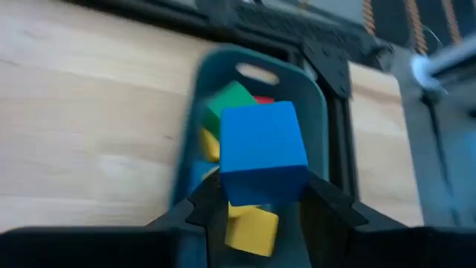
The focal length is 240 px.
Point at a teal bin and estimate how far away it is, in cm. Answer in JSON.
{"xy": [294, 88], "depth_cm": 20.3}
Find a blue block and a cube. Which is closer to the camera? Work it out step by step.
Blue block: at (263, 158), depth ≈ 8.2 cm
Cube: at (233, 97), depth ≈ 16.1 cm
Compare the depths: 8.2 < 16.1
Closer: blue block
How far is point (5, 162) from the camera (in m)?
0.158
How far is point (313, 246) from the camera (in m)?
0.082
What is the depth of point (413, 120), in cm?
165.6
